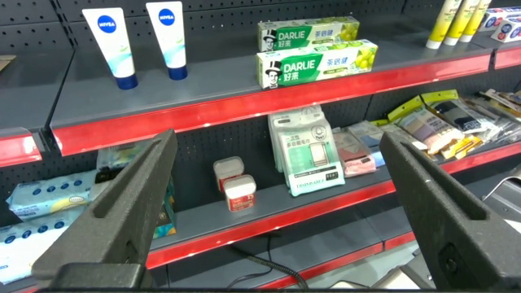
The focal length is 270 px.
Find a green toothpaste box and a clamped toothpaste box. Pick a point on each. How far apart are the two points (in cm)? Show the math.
Green toothpaste box: pixel (288, 67), depth ~ 45.4 cm
Clamped toothpaste box: pixel (507, 33), depth ~ 62.0 cm
Difference in the image plane ~ 54.6 cm
Depth difference = 62.0 - 45.4 = 16.6 cm
Straight-line distance = sqrt(difference in the image plane**2 + depth difference**2) = sqrt(54.6**2 + 16.6**2) = 57.1 cm
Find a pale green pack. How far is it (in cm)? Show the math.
Location: (313, 173)
Edges: (300, 118), (318, 189)
Size in pixels = sqrt((318 - 300)**2 + (189 - 118)**2) = 73 px
True size ~ 22.4 cm
Distance from the camera = focal length * true size / size in pixels = 270 * 22.4 / 73 = 82.8 cm
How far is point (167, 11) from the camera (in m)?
0.427
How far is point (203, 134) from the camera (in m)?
0.825
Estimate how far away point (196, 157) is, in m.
0.863
